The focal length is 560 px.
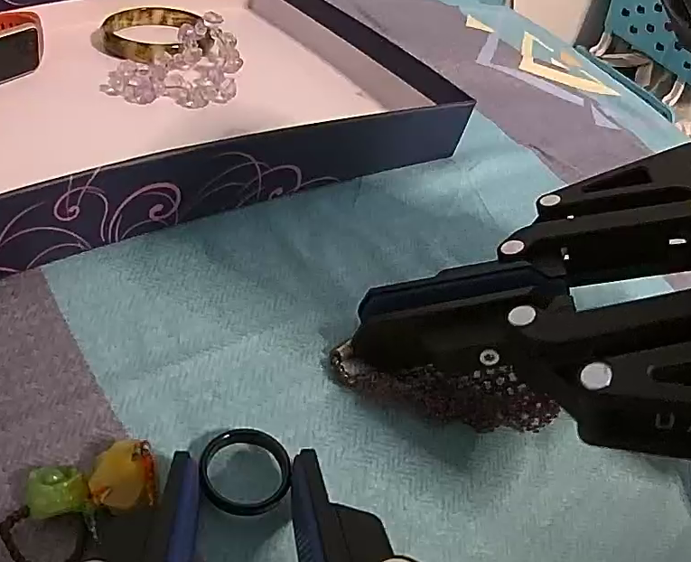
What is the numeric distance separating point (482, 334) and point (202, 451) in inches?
3.01

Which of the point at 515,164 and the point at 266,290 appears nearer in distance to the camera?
the point at 266,290

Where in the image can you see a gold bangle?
[146, 17]

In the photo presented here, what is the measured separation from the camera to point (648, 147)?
15.09 inches

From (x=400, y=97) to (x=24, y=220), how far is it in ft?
0.64

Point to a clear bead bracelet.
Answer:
(178, 79)

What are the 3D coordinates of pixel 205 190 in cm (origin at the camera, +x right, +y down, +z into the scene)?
(-4.4, -3.0, 17.4)

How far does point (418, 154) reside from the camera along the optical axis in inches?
9.45

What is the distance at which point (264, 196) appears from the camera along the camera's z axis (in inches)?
7.72

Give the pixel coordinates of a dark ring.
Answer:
[245, 474]

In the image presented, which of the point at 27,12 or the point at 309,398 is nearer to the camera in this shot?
the point at 309,398

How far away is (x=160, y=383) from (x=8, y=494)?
0.162 ft

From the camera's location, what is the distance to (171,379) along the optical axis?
0.14 metres

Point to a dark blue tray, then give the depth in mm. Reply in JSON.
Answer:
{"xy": [92, 224], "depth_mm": 151}

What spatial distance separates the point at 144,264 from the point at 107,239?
0.046 feet

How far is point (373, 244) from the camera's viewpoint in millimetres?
200

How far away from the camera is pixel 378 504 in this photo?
0.13 meters

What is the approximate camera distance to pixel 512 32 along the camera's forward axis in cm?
47.9

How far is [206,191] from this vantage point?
0.17 metres

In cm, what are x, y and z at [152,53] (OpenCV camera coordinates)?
(-8.9, -11.2, 24.2)

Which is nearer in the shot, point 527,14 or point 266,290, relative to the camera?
point 266,290
